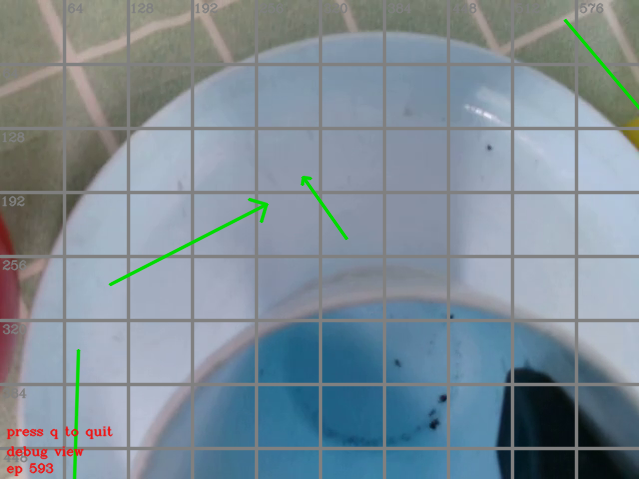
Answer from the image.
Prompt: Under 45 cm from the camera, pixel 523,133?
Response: Yes.

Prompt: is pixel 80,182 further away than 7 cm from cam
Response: Yes.

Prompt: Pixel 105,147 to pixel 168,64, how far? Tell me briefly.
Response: They're about 3.2 cm apart.

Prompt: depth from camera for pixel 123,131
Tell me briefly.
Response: Its depth is about 17.9 cm.

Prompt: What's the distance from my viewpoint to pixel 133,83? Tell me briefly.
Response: It's roughly 18.1 cm from the lens.

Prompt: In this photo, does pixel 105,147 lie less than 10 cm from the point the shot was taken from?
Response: No.

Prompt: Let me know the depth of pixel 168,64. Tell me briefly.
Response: Close to 18.3 cm.

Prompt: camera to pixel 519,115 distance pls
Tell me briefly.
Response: I'd estimate 18.6 cm.

